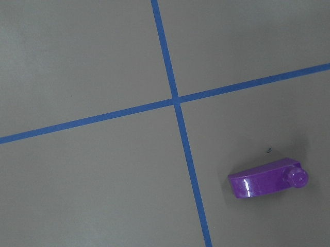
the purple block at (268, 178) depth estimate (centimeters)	33.8
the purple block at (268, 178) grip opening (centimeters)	4.4
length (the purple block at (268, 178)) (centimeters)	10.1
